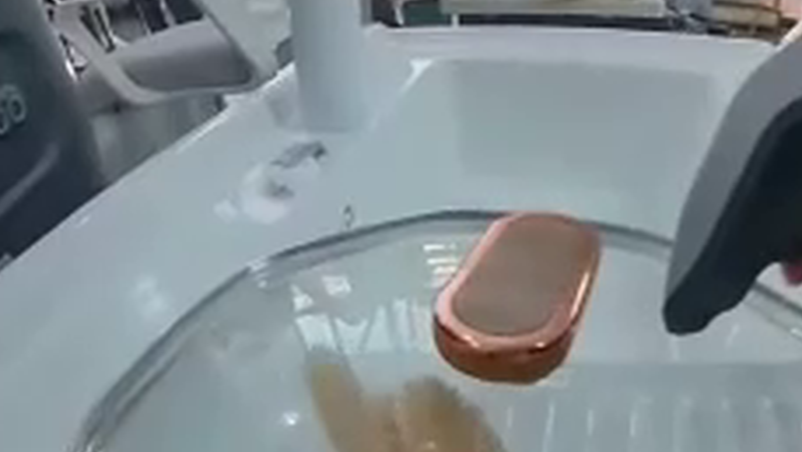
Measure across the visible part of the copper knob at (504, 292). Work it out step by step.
True size ≈ 3.6 cm
Edge pixels: (453, 275), (583, 318)
Size in the image = √((583 − 453)² + (318 − 275)²) = 137 px
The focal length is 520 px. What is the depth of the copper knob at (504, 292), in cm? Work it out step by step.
Distance from the camera = focal length × true size / size in the image = 520 × 3.6 / 137 = 13.7 cm
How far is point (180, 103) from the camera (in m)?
1.075
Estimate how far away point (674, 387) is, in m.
0.214
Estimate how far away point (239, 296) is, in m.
0.254
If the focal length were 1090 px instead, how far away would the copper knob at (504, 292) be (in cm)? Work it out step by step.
Distance from the camera = focal length × true size / size in the image = 1090 × 3.6 / 137 = 28.6 cm
